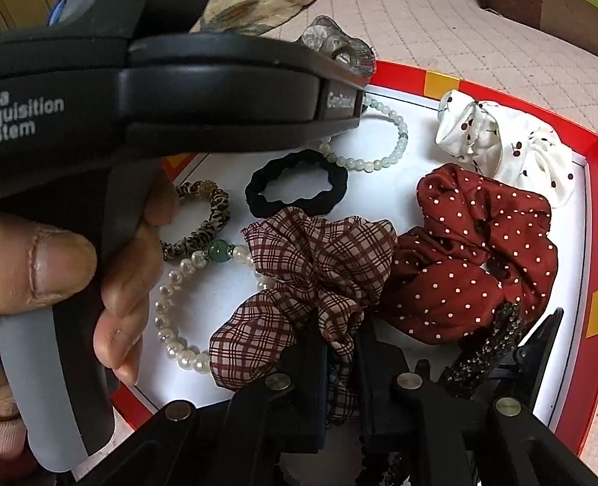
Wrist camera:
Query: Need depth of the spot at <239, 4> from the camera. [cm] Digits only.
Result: 29.7
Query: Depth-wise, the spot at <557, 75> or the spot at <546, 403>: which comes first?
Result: spot at <546, 403>
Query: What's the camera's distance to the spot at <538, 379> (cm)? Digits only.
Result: 8.5
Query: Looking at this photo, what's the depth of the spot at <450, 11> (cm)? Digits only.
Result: 31.1
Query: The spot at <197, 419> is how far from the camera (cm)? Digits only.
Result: 6.7
